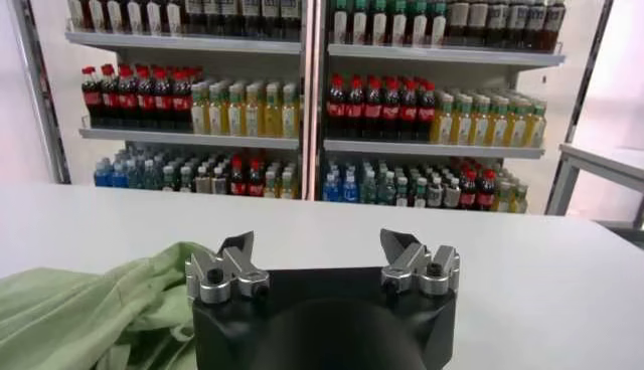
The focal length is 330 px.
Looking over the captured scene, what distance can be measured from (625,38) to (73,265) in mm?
2493

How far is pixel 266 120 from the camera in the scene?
1351 mm

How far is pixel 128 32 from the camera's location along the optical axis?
1.291 meters

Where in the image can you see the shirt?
(92, 313)

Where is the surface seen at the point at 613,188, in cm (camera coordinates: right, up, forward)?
(173.3, 0.3, 199.4)

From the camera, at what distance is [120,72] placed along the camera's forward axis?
4.346ft

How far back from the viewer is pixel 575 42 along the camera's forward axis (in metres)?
1.222

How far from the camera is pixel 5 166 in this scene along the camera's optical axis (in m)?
2.023

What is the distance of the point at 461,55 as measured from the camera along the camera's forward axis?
123.9 cm

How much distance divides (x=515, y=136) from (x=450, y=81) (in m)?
0.429

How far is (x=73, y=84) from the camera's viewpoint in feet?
4.993

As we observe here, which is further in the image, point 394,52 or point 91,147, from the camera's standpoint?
point 91,147

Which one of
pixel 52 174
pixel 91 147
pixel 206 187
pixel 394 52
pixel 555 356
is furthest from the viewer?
pixel 52 174

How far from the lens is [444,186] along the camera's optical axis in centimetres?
139.0

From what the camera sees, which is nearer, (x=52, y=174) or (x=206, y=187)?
(x=206, y=187)

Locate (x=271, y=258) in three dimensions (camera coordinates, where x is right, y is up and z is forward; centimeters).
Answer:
(-6.2, -7.9, 37.9)

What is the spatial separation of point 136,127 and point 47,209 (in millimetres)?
1018

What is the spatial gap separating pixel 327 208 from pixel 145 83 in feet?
3.834
